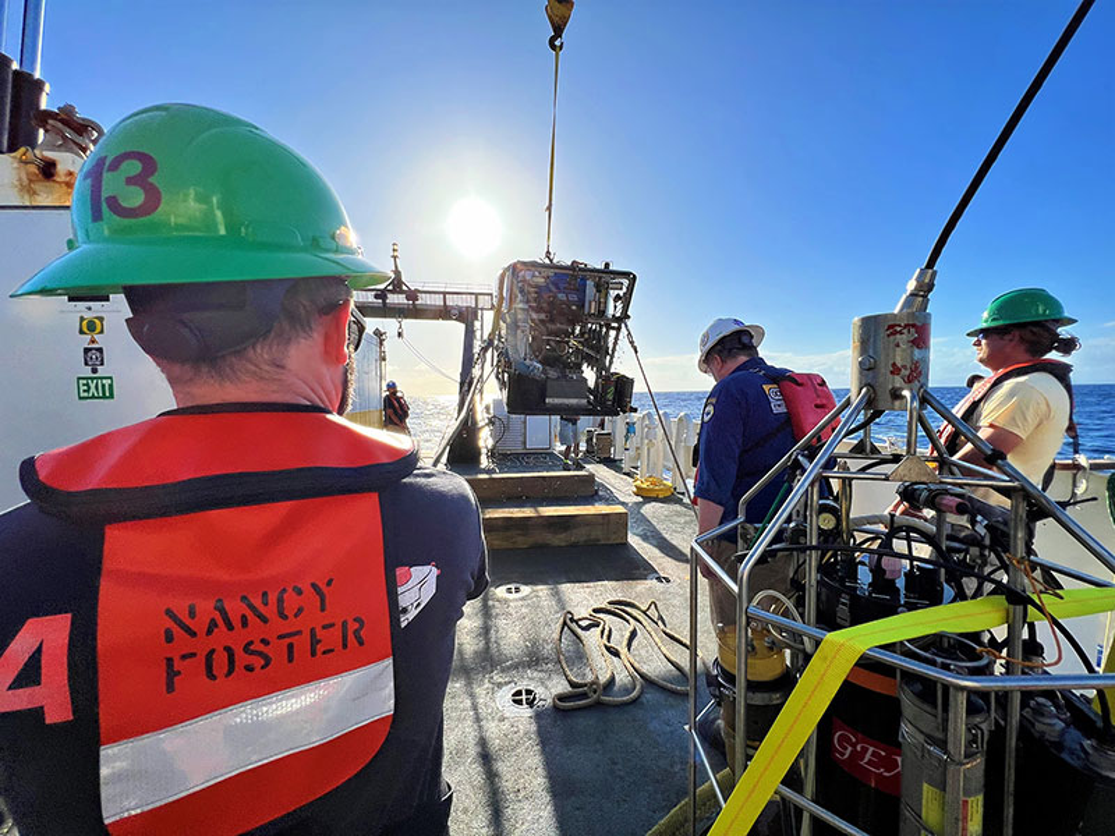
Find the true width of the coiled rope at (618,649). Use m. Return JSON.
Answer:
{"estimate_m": 0.708}
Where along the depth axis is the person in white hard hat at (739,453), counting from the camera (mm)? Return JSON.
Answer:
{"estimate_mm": 2219}
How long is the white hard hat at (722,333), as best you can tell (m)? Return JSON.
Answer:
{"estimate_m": 0.289}
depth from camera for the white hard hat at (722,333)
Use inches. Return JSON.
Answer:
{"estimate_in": 95.2}
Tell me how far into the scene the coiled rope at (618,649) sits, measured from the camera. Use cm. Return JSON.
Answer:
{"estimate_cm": 286.7}
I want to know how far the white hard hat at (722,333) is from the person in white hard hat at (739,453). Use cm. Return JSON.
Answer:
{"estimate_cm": 53.7}
